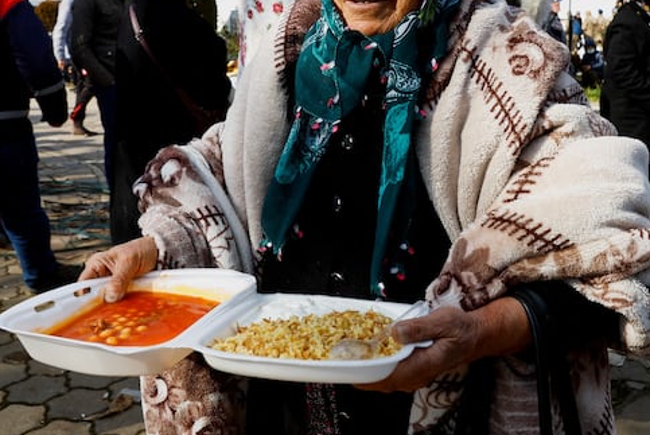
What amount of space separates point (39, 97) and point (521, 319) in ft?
13.1

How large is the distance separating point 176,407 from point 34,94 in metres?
3.53

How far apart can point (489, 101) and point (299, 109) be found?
0.41 meters

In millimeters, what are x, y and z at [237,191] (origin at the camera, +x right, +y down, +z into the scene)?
(-193, -59, 1597)

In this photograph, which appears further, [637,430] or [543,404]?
[637,430]

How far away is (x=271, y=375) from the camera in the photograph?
1.08 m

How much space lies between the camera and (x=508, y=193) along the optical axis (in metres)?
1.28

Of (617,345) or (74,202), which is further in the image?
(74,202)

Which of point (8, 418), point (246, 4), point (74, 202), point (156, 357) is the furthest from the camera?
point (74, 202)

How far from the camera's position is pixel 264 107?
1506 mm

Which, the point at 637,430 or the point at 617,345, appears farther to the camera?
the point at 637,430

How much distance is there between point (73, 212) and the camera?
7318mm

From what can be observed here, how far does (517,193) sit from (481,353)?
30 cm

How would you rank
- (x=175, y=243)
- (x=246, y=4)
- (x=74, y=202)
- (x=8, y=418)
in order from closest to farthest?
(x=175, y=243)
(x=246, y=4)
(x=8, y=418)
(x=74, y=202)

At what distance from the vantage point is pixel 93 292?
1.45 m

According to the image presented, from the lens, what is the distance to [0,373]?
4.18 meters

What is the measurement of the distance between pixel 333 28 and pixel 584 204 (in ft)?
2.05

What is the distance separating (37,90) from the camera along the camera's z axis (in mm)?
4359

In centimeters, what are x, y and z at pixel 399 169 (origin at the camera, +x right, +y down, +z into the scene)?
(15, -10, 137)

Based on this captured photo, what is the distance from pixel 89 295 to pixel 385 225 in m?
0.60

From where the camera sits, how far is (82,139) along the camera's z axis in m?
11.5

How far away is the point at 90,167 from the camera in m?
9.33

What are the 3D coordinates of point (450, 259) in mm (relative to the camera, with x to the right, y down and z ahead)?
(229, 76, 1286)
